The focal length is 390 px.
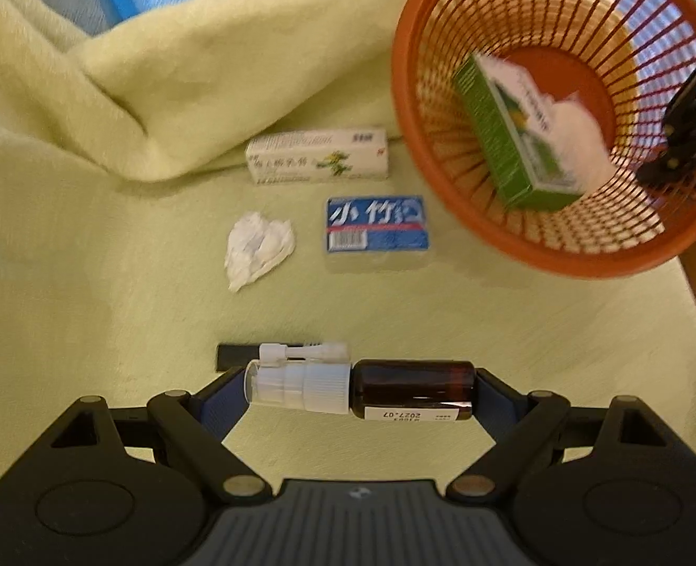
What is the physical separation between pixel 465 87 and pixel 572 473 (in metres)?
0.253

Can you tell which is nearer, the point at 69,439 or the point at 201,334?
the point at 69,439

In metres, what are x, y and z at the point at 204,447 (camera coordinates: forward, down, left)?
(0.072, 0.034, 0.030)

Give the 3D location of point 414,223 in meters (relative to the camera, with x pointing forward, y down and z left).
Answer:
(0.285, -0.044, -0.049)

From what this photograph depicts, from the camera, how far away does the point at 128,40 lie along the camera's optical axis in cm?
23.0

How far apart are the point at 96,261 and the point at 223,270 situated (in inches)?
5.08

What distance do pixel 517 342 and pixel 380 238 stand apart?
12.8 centimetres

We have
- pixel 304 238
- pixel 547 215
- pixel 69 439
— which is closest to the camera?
pixel 69 439

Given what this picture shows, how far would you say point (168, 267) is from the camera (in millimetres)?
318

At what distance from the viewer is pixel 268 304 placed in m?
0.298

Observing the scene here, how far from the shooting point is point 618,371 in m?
0.257

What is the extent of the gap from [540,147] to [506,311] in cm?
12.5

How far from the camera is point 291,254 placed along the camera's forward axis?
0.313 m

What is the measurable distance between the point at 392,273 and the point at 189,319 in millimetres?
165

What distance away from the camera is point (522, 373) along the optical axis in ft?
0.862

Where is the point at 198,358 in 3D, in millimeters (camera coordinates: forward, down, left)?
(285, 57, 116)

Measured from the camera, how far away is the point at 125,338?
0.294 meters

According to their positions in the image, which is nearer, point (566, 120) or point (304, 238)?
point (566, 120)

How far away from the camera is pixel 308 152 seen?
32.0 centimetres

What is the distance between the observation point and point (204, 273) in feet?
1.028

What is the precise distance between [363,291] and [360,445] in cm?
11.3

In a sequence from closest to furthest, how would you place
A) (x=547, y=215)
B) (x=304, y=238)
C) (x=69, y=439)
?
(x=69, y=439), (x=547, y=215), (x=304, y=238)

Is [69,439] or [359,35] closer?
[69,439]
